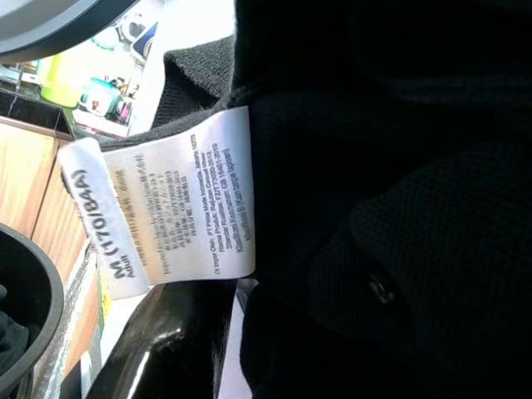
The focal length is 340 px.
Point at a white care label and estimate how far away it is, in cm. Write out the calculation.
Pixel: (184, 186)
Edge pixels: (84, 223), (251, 189)
Size in the image = sqrt((251 - 84)^2 + (223 - 189)^2) = 170 px
Real size ≈ 3.2 cm
Depth = focal length * real size / size in the image = 340 * 3.2 / 170 = 6.4 cm
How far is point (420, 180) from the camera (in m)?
0.055
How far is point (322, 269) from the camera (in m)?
0.063
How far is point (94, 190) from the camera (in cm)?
6.1
